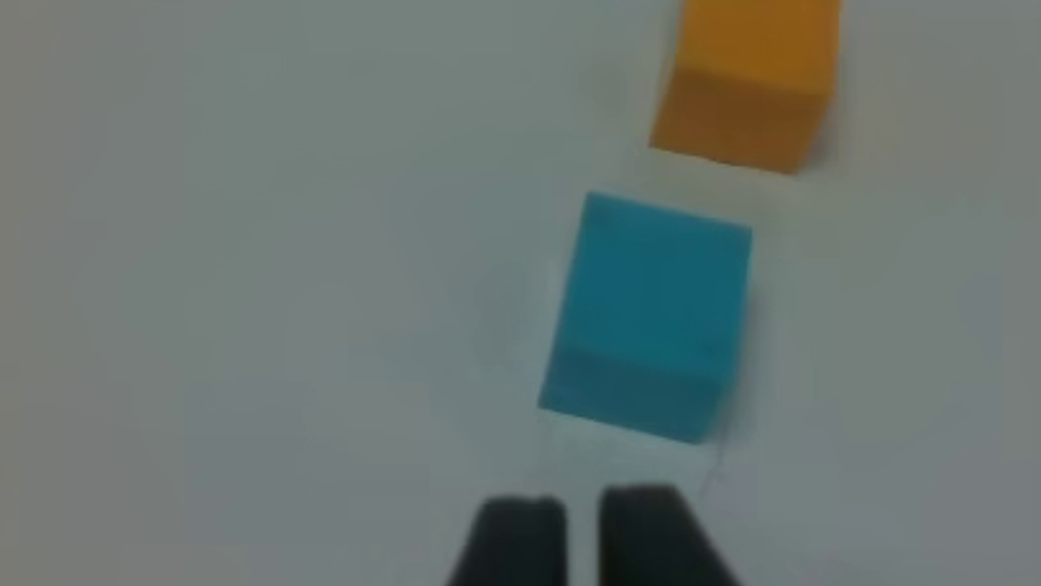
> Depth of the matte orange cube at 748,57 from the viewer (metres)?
Somewhere near 0.384 m.
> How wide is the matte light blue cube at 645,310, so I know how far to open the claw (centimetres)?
It's about 4.1 cm across.
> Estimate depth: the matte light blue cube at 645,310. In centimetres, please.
Around 34.7 cm.
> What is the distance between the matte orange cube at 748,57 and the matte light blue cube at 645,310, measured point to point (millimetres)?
That's roughly 76 mm.
